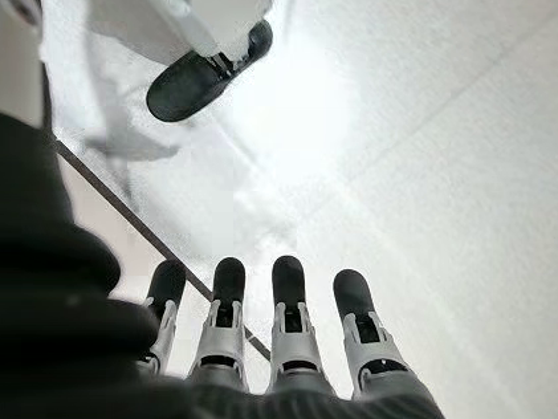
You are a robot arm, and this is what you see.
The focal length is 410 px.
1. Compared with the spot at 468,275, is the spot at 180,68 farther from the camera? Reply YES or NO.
NO
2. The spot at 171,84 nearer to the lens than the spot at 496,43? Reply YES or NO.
YES
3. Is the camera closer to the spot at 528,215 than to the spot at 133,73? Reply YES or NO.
NO
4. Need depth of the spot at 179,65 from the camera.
46.9 cm
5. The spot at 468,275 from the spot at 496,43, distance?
32.5 cm
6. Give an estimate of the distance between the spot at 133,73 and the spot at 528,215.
58.3 cm
